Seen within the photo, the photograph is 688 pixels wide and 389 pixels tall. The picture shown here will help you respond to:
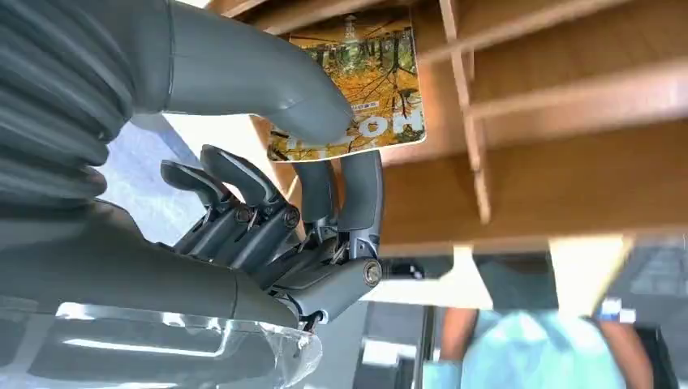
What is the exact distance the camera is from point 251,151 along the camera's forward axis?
13.94 inches

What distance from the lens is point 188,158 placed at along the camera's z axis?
1.81 m

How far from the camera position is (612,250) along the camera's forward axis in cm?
36.2
